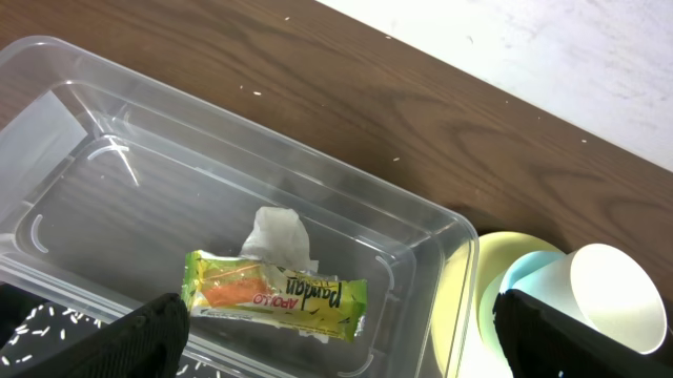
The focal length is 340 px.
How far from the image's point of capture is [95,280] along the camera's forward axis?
255 mm

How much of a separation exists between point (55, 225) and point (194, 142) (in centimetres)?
12.5

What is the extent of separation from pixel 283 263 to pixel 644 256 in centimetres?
40.3

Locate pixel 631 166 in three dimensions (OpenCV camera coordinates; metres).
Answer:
(0.378, -0.030, 0.437)

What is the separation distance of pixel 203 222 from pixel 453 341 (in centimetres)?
21.4

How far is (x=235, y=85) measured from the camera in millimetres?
359

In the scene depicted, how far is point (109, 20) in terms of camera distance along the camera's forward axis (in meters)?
0.360

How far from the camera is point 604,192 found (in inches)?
16.03

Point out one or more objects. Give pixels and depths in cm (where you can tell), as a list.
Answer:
- clear tub [315,189]
- tissue [279,237]: 26.7 cm

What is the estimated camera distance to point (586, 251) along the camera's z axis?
0.252 m

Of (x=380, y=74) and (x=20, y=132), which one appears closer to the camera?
(x=20, y=132)

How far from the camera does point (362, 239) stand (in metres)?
0.310

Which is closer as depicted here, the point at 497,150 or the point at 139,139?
the point at 139,139

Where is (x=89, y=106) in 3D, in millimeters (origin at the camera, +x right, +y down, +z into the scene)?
(-200, -67, 271)

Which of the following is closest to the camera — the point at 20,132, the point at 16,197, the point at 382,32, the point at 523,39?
the point at 20,132

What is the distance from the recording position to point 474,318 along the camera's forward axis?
30.8 centimetres

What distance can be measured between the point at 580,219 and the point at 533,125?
128 mm

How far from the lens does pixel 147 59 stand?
351 millimetres
